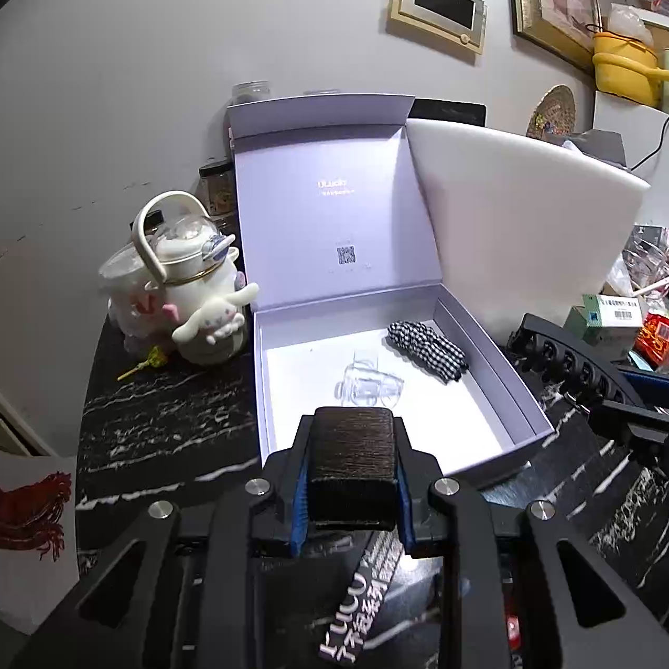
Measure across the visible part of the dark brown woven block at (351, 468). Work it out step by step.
True size ≈ 2.5 cm
Edges: (308, 468), (396, 468)
Size in pixels = 396 - 308 = 88 px
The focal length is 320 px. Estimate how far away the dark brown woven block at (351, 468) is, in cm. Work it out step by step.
Depth = focal length * true size / size in pixels = 320 * 2.5 / 88 = 9.1 cm
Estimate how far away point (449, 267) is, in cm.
36.3
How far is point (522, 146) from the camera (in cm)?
22.7
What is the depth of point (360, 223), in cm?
34.9
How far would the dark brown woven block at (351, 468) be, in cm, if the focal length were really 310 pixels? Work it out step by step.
Depth = focal length * true size / size in pixels = 310 * 2.5 / 88 = 8.8 cm
